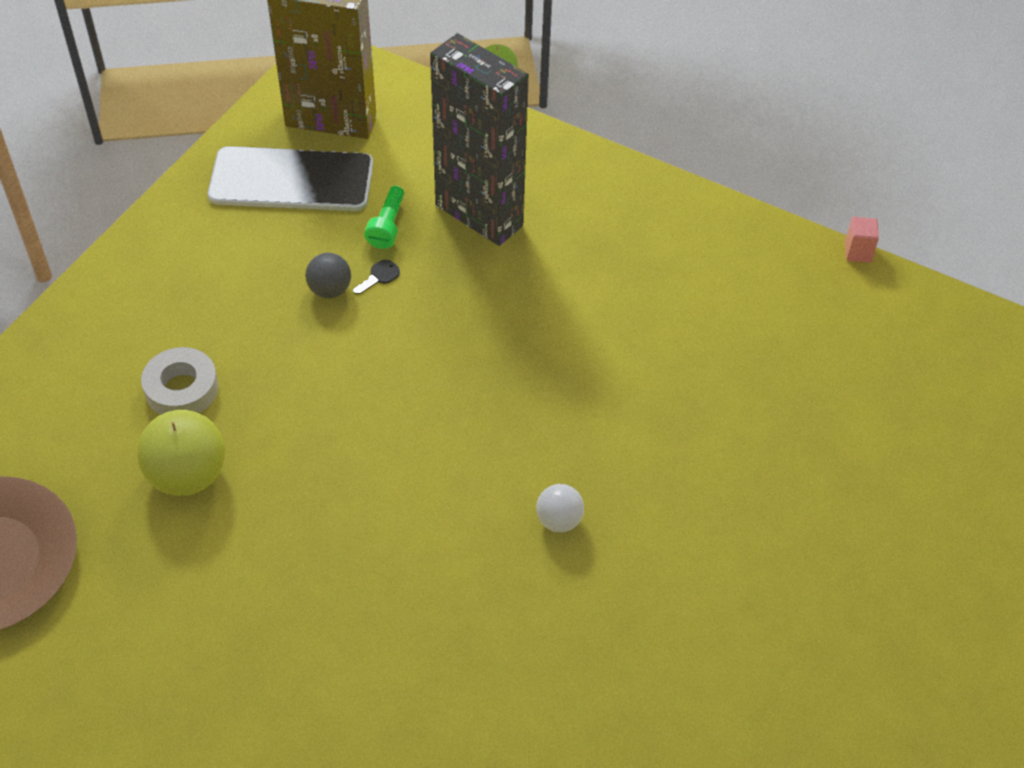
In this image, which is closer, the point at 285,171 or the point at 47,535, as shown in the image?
the point at 47,535

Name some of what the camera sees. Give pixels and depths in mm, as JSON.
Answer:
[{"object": "ball", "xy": [560, 508], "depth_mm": 1198}, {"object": "box", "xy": [479, 137], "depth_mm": 1327}]

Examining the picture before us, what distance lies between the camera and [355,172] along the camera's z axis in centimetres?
146.6

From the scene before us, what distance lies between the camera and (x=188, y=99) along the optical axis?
2861 mm

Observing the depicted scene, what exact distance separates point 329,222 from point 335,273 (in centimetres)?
10.7

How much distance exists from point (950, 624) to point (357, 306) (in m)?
0.597

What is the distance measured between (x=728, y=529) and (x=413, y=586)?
26.9cm

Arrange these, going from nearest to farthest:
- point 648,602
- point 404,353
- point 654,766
point 654,766, point 648,602, point 404,353

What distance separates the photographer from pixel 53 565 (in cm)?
118.6

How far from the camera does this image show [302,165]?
1.471m

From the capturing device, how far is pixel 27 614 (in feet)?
3.788

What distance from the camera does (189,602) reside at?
1181mm

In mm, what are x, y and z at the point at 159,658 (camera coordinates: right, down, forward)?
(-277, 216, 1151)

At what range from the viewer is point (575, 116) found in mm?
2860

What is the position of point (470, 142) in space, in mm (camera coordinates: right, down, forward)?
(-38, -221, 1342)

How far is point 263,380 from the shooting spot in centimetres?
131.7

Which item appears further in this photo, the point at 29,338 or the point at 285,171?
the point at 285,171

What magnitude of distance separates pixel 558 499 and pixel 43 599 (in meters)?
0.419
